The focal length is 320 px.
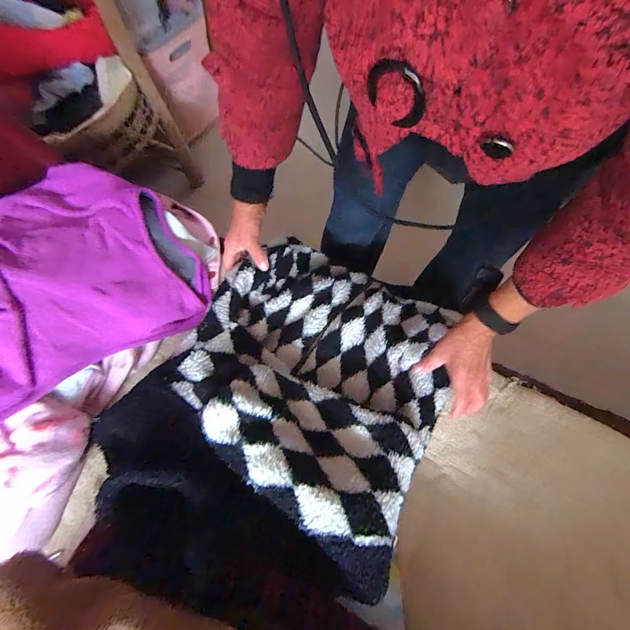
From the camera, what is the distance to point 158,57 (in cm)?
111.1

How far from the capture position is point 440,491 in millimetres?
450

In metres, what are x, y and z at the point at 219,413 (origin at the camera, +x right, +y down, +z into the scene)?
(-0.112, 0.119, 0.378)

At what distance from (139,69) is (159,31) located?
30.1 centimetres

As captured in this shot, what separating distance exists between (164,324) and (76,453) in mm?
212

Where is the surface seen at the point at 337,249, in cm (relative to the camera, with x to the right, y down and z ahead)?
(6.7, -18.2, 90.2)

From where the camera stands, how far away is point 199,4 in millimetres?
1118

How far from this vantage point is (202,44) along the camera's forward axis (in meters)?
1.129

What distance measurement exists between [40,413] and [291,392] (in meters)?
0.329

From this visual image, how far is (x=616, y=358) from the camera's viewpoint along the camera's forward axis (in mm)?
1381

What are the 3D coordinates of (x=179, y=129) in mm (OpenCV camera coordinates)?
(-491, -674, 1216)

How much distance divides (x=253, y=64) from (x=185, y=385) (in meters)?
0.388

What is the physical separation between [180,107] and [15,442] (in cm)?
120.8

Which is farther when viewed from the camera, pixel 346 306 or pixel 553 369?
pixel 553 369

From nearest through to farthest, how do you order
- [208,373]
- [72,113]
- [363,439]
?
[363,439]
[208,373]
[72,113]

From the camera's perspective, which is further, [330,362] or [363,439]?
[330,362]

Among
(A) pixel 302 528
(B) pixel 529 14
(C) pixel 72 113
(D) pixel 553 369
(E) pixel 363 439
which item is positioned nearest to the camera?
(B) pixel 529 14

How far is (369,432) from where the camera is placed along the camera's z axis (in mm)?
403

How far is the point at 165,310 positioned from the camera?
54.2cm

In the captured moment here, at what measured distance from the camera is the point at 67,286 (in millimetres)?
488

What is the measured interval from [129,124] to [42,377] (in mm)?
801

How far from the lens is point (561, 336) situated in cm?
164.4

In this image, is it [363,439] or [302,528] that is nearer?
[302,528]
